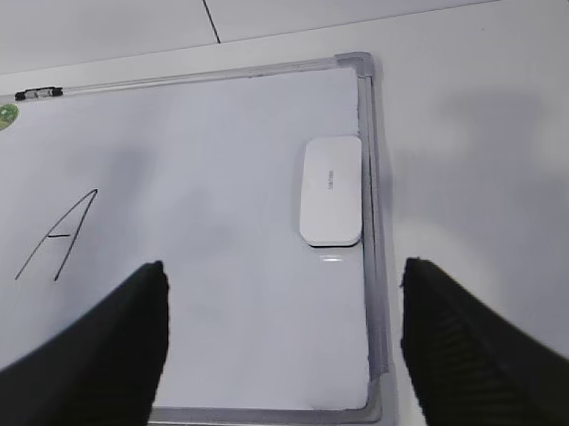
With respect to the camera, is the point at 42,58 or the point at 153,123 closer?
the point at 153,123

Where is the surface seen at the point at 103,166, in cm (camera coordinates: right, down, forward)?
(-22.5, -5.8, 60.9)

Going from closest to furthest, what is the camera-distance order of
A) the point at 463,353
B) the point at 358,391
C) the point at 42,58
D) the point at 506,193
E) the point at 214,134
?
the point at 463,353 → the point at 358,391 → the point at 506,193 → the point at 214,134 → the point at 42,58

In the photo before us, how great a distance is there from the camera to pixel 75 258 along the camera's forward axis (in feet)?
1.78

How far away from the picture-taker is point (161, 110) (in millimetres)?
645

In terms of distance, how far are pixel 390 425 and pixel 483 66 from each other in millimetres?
423

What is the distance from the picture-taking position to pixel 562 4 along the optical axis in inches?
24.00

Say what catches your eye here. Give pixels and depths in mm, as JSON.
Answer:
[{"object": "white table", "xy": [484, 98], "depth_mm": 556}, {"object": "eraser", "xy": [331, 188], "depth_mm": 491}]

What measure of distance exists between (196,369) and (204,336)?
2.9 cm

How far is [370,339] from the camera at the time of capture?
42.7cm

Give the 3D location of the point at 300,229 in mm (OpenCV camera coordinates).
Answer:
(15, 16, 475)

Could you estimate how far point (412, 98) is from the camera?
0.58 m

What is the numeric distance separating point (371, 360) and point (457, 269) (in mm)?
120

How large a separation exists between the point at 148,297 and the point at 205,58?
0.64m

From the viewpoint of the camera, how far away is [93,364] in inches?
3.08

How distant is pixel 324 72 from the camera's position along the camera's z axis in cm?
62.5

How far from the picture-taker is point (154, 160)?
0.60 m
